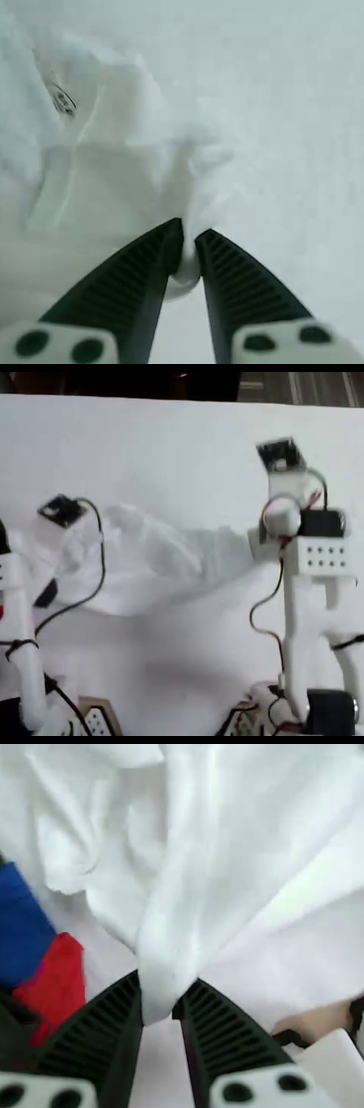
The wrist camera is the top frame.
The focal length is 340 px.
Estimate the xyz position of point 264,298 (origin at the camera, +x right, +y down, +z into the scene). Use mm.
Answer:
(20, 28, 82)

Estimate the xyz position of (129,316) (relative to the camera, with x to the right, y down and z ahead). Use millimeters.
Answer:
(-12, 30, 78)

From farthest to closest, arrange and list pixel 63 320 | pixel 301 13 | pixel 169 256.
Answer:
pixel 301 13
pixel 169 256
pixel 63 320

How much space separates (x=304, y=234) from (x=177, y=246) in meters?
0.136

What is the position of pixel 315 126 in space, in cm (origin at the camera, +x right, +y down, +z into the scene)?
(8.6, -3.6, 21.5)

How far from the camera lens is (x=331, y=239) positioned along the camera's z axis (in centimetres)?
22.1

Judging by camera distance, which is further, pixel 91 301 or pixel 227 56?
pixel 227 56

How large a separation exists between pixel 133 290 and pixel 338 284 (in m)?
0.187

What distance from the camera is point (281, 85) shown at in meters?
0.214

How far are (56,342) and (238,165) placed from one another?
0.168 meters

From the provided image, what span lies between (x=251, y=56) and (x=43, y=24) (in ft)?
0.423

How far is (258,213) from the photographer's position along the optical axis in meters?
0.222

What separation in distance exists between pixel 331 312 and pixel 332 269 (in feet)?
0.099

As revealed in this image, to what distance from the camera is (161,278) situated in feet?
0.334

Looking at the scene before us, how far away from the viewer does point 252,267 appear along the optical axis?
9.5 centimetres

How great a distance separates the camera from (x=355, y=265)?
0.730 feet

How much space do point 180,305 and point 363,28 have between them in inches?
8.45

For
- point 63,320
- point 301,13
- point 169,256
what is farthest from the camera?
point 301,13

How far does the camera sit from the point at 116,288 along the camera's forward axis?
3.38 inches

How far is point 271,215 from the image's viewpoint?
221mm

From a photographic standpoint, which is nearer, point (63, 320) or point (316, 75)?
point (63, 320)

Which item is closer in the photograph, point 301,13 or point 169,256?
point 169,256

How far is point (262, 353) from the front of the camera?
66mm
